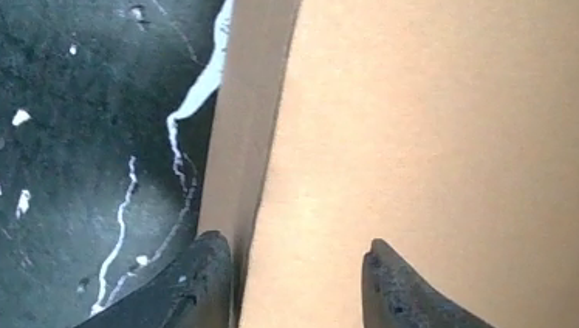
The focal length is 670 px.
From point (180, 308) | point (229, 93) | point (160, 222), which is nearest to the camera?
point (180, 308)

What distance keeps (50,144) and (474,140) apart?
0.126m

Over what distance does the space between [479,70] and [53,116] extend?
0.405 feet

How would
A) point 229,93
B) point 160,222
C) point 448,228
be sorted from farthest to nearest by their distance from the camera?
1. point 448,228
2. point 160,222
3. point 229,93

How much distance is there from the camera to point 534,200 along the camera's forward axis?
0.225 metres

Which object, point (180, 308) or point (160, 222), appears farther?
point (160, 222)

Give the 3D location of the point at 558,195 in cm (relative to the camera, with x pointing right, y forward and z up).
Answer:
(9.2, 22.7, -1.1)

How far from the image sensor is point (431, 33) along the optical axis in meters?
0.195

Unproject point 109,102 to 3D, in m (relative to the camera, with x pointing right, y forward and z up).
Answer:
(-0.048, 0.179, 0.016)

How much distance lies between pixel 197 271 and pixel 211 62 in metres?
0.078

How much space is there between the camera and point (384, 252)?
13.2 centimetres

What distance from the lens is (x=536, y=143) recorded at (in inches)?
8.56

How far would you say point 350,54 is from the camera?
0.624 ft

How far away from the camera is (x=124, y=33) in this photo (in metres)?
0.174

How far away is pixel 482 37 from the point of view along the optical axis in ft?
0.655

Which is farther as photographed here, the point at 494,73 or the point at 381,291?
the point at 494,73

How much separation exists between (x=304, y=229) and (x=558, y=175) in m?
0.090

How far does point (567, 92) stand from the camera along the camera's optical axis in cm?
21.4

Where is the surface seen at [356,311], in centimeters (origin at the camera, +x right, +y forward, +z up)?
(2.2, 22.0, -4.9)

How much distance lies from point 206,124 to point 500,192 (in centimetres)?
10.1

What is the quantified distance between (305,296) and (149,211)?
5.7 centimetres

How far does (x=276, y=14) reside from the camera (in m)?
0.137
